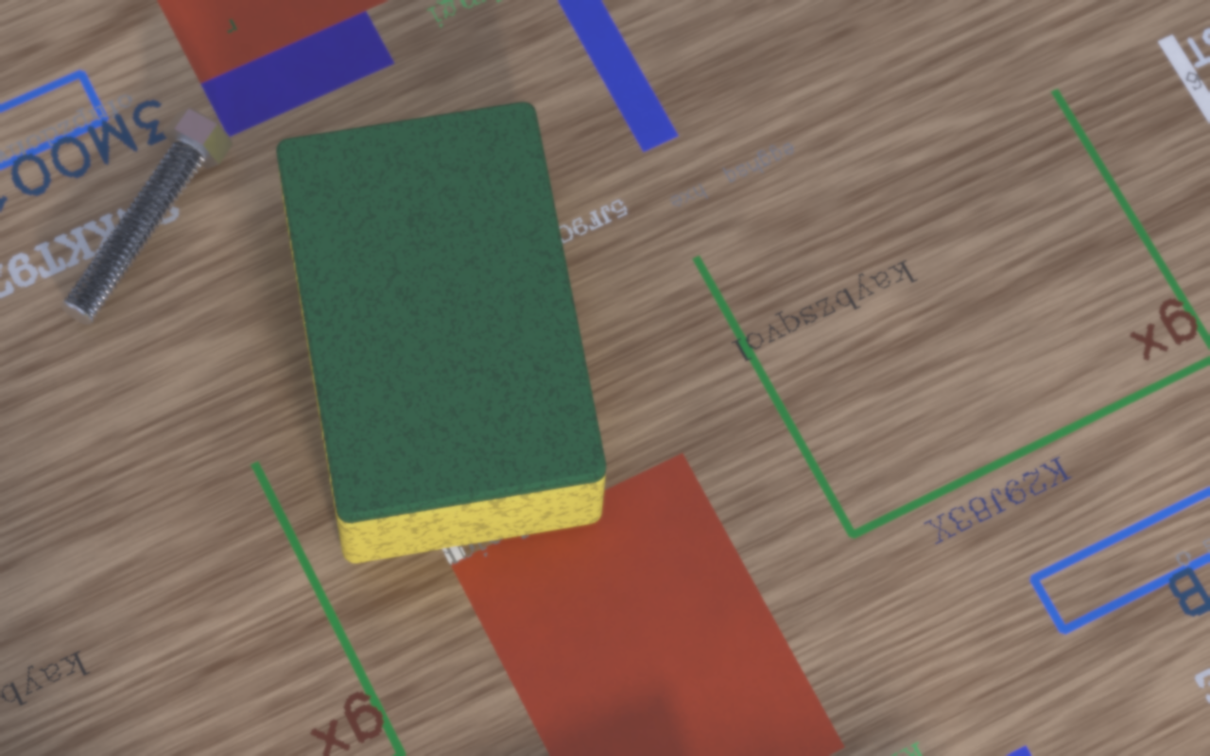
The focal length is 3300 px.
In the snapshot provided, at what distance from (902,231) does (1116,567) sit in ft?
0.359

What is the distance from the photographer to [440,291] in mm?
846

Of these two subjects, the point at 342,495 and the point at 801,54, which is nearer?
the point at 342,495

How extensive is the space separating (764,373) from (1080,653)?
112 mm

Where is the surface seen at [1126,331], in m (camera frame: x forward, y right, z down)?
(0.893, 0.141, -0.013)

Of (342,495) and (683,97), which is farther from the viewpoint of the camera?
(683,97)

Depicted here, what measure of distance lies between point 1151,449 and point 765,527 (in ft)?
0.349

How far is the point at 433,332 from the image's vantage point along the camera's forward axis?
0.842 m

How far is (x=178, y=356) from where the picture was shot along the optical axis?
34.68 inches

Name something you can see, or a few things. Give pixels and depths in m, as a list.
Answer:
- bolt (148, 209): 0.882 m

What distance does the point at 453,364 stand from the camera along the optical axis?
840 mm

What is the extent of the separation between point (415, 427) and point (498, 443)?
0.021 meters

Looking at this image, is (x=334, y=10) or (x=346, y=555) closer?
(x=346, y=555)

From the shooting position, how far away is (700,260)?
89.6cm

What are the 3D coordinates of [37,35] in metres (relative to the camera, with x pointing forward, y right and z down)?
(0.913, -0.157, -0.095)

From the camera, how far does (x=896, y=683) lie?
2.808ft

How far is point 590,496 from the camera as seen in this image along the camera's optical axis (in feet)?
2.771

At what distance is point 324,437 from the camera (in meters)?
0.832
